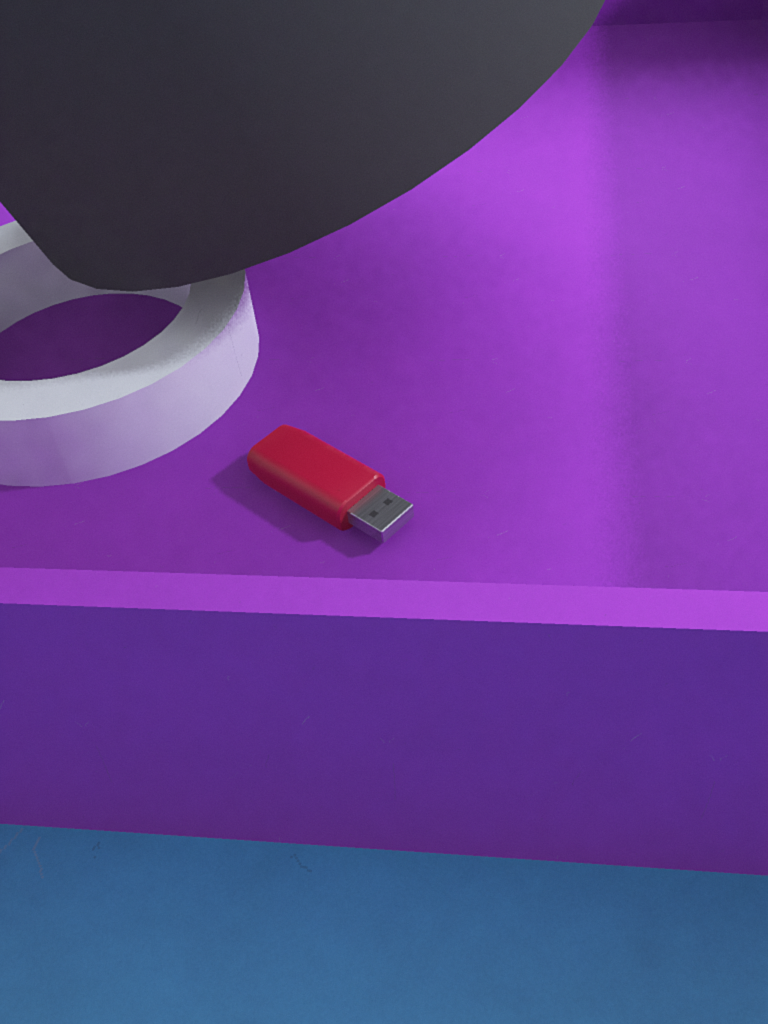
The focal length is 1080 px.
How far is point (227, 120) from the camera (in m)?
0.241
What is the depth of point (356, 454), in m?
0.296
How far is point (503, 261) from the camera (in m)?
0.355
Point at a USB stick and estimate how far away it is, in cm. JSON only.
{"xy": [328, 483], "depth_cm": 27.4}
